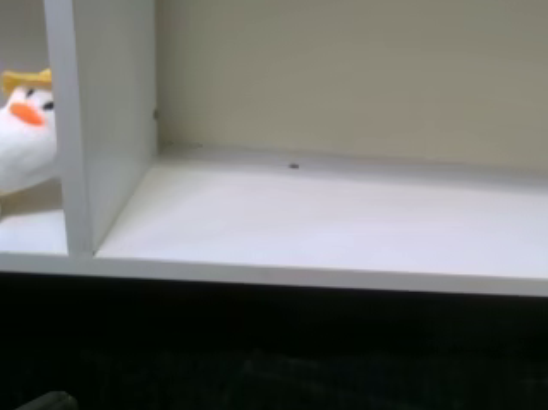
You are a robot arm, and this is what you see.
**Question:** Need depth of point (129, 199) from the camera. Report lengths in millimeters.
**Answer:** 386

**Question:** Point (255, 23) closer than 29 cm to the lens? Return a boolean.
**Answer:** false

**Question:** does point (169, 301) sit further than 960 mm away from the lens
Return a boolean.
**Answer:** false

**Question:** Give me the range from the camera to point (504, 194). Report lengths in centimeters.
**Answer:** 43.0

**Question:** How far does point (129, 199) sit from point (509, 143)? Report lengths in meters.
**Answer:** 0.328

